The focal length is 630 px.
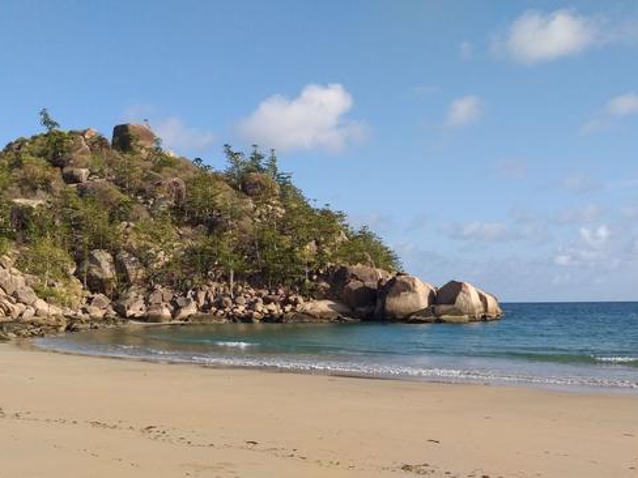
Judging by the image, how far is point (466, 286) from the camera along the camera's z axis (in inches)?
2836

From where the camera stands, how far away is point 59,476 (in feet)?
26.8

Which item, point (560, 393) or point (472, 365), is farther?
point (472, 365)

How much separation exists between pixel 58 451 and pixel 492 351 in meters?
28.7

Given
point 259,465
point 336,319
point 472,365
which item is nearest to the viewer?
point 259,465

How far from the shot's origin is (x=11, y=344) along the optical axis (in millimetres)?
35947

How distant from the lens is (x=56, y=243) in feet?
245

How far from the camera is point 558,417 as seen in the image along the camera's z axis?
14124 mm

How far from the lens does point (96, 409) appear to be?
14357 millimetres

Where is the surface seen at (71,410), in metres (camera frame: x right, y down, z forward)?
(-5.46, 3.80, 14.05)

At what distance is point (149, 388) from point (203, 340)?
24.2 m

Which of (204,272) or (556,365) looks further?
(204,272)

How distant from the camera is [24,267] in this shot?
65773mm

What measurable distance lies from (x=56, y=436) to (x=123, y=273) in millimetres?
66456

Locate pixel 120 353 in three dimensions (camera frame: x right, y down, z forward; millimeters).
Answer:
(-10107, 5856, 32454)

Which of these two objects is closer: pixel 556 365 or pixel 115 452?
pixel 115 452

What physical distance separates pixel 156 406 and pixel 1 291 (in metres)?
46.4

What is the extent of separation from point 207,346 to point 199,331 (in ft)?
53.5

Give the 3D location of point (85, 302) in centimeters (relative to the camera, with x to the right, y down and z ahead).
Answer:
(-2487, 678, 6792)

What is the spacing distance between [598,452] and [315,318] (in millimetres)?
60720

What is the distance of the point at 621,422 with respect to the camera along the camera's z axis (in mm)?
13466

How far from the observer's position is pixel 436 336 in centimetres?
4800

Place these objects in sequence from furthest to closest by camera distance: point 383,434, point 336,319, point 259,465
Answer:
point 336,319
point 383,434
point 259,465
